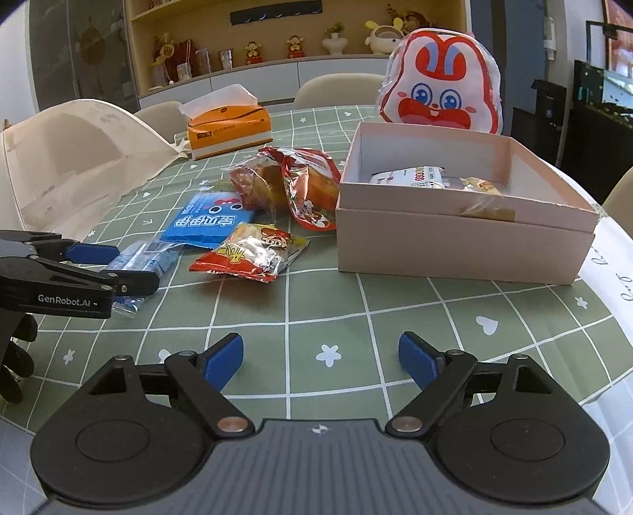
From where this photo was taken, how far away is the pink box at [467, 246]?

17.5 cm

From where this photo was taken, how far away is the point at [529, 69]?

160.8 cm

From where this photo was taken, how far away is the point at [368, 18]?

112.1 cm

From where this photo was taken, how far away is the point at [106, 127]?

42.0 cm

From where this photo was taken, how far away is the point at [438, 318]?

16.9 cm

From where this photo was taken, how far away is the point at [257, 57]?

122.4 cm

